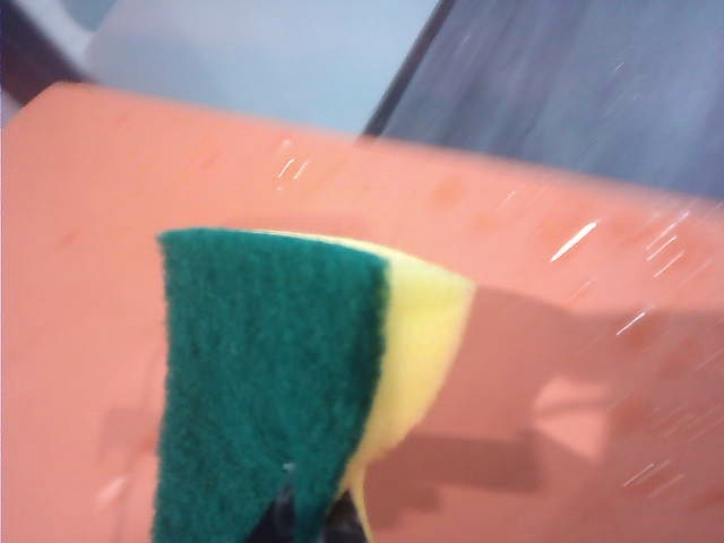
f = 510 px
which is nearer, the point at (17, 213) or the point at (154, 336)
point at (154, 336)

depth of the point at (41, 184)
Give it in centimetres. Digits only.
35.9

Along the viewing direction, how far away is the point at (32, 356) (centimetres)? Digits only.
28.8

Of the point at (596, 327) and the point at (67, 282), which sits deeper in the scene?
point at (67, 282)

